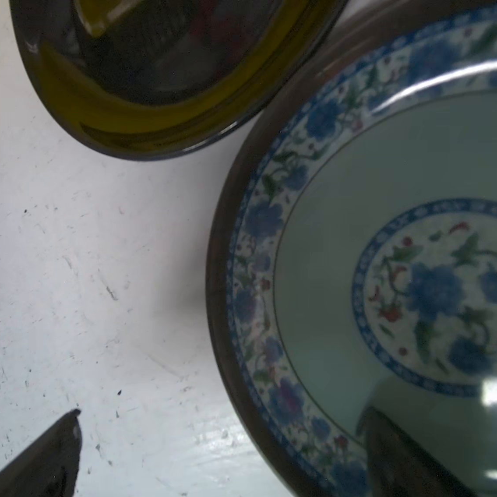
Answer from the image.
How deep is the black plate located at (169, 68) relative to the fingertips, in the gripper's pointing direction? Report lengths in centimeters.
roughly 7.3 cm
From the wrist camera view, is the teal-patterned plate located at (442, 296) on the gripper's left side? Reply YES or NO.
NO
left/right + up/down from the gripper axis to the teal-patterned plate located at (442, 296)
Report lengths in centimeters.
6.3 cm to the right / 4.1 cm up
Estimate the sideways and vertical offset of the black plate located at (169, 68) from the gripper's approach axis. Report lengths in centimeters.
2.2 cm to the left / 9.9 cm up
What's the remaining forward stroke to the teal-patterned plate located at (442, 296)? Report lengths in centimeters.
roughly 1.0 cm
